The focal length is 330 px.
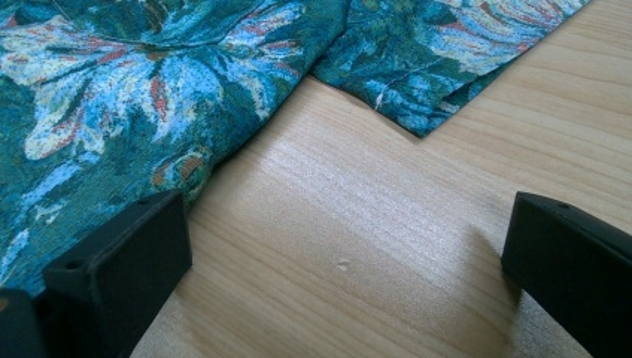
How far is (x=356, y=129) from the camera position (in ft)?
0.384

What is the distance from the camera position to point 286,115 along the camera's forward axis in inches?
4.73

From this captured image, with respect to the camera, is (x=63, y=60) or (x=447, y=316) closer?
(x=447, y=316)

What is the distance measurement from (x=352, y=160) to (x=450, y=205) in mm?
35

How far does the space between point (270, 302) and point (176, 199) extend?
0.039 metres

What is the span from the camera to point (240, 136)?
0.104m

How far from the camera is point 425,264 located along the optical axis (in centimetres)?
9.5

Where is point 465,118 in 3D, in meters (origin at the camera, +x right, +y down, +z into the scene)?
(0.056, -0.022, 0.119)

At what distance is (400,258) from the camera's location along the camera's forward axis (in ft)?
0.313

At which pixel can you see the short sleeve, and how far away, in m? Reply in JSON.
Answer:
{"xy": [449, 67], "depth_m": 0.123}

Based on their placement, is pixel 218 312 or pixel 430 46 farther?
pixel 430 46

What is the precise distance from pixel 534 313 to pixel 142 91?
0.137m

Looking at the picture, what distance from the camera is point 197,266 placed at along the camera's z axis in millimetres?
95

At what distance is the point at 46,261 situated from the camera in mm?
87

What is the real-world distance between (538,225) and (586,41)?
117 mm

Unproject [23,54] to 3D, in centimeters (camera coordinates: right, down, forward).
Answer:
(-10.7, -4.6, 11.8)

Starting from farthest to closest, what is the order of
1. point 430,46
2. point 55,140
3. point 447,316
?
point 430,46
point 55,140
point 447,316

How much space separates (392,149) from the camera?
11.3 cm
